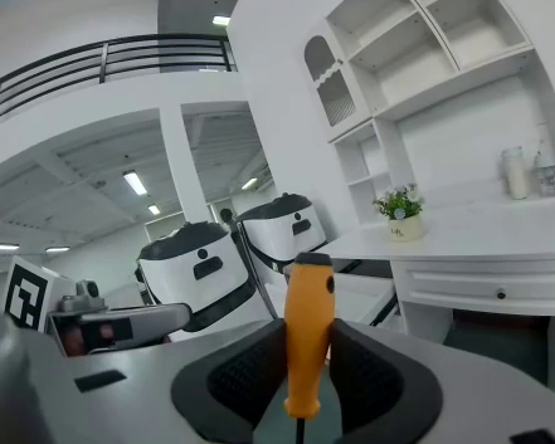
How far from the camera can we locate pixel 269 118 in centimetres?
180.4

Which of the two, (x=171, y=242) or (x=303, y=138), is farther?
(x=303, y=138)

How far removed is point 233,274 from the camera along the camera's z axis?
1.06 m

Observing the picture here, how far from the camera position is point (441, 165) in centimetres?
69.7

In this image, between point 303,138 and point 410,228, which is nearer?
point 410,228

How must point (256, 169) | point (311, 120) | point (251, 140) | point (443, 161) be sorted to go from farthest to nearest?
point (256, 169) → point (251, 140) → point (311, 120) → point (443, 161)

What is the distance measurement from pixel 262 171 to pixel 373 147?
402.0 cm

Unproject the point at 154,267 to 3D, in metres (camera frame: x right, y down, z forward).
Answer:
(-0.624, 0.217, 0.888)

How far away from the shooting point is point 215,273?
39.11 inches

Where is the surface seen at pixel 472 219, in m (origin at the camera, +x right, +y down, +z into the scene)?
(0.647, -0.017, 0.442)

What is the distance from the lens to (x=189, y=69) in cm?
204.0

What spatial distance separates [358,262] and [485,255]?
0.71m

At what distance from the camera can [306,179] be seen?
63.63 inches

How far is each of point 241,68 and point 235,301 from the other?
2514mm

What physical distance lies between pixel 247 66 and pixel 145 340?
2563 millimetres

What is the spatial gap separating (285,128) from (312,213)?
2.807 ft

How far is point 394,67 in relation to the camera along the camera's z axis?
71.8 cm

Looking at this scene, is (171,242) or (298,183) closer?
(171,242)

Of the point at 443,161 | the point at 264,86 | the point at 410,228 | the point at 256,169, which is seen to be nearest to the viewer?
the point at 410,228

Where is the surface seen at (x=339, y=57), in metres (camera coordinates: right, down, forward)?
(0.261, -0.799, 0.726)

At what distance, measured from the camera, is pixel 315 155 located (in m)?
1.43

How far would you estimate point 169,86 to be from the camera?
1.69m

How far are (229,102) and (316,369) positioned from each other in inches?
97.55
